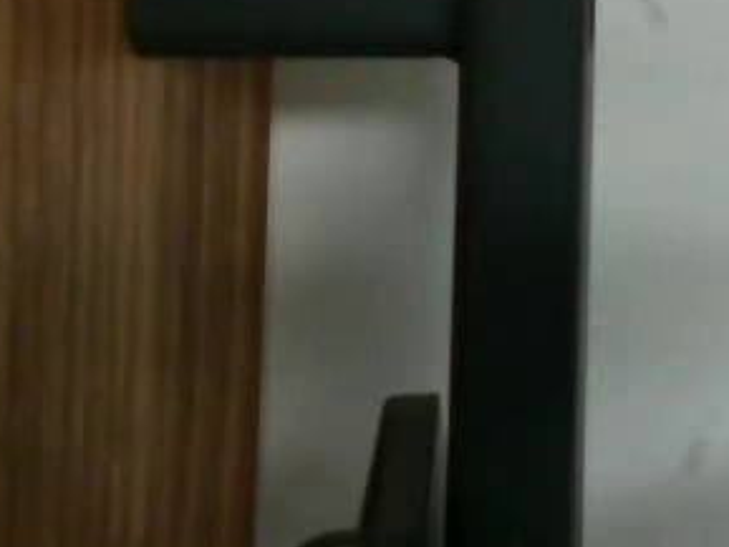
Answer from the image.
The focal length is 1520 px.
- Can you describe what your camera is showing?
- A dark bar runs vertically through the view, with another dark piece joining it from the left near the top. Behind them are a brown, wood-patterned surface and a plain pale grey area. A dark, tapered shape also sticks up from the bottom edge, and the picture is rather blurry.
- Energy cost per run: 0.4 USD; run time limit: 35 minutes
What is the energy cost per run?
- 0.4 USD
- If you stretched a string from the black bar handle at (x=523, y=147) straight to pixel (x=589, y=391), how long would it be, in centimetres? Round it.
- 7 cm
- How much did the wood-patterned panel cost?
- I can't tell from the photo.
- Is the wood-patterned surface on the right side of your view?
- No, it's on the left.
